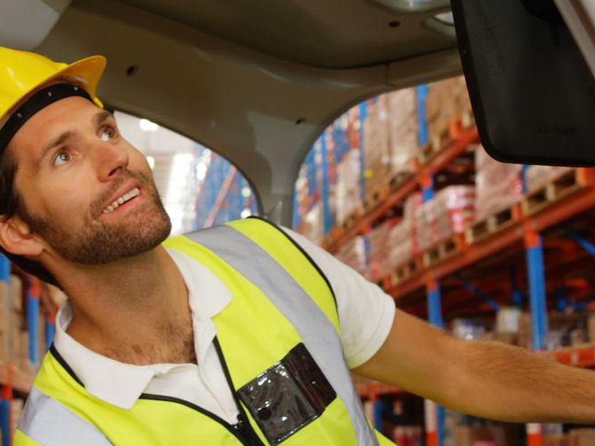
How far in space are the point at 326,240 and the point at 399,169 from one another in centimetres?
334

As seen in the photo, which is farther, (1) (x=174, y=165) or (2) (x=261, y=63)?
(1) (x=174, y=165)

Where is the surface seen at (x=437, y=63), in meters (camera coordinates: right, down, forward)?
(0.34, -0.39, 2.45)

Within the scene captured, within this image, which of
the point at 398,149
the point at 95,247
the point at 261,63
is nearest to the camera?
the point at 95,247

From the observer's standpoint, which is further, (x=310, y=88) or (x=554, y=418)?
(x=310, y=88)

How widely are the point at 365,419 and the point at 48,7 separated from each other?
0.98m

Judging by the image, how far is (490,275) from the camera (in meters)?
9.38

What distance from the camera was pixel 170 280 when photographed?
2.03 meters

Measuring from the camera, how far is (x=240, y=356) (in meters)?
1.91

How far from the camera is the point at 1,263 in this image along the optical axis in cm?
734

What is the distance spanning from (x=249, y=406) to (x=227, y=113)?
38.2 inches

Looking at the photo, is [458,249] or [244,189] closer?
[458,249]

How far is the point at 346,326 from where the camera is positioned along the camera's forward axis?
209 centimetres

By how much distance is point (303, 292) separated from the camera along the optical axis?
2.04 metres

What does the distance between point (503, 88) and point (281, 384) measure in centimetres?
85

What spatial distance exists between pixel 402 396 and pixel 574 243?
3.34 m

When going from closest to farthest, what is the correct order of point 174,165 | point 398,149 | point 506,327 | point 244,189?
point 506,327
point 398,149
point 244,189
point 174,165

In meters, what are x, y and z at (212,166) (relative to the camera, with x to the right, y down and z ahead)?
(-2.16, -1.43, 25.52)

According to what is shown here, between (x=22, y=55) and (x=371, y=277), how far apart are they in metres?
8.59

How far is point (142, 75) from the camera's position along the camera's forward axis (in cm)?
233

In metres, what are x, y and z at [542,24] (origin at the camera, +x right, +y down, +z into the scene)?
(0.31, -0.25, 1.30)

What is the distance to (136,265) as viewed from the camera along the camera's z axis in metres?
1.94

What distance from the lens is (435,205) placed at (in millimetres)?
8113
